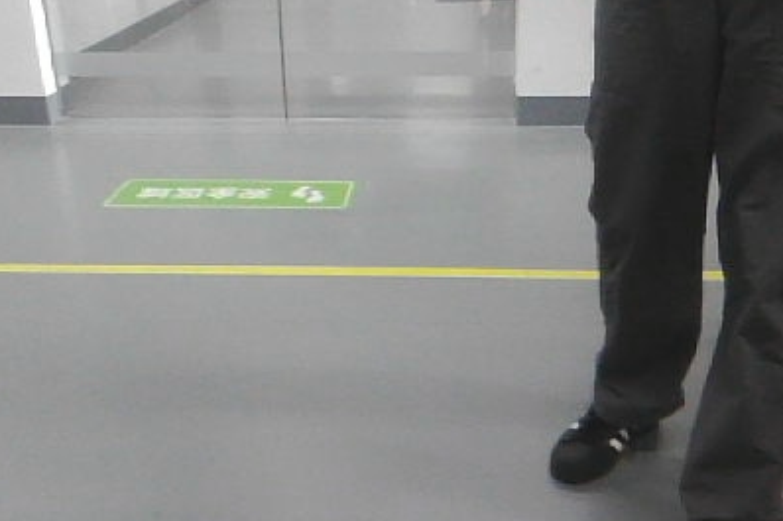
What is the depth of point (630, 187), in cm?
133.7
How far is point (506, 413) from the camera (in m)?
1.86
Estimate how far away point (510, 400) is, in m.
1.87
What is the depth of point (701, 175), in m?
1.32
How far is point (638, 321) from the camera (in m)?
1.50
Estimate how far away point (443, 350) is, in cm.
212.2
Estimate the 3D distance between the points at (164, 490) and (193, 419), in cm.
22.4
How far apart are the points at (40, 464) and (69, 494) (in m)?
0.15
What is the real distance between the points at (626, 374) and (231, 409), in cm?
74.4
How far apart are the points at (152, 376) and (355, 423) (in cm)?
44.2
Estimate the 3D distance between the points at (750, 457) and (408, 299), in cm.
110.3
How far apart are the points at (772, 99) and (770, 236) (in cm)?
17.0
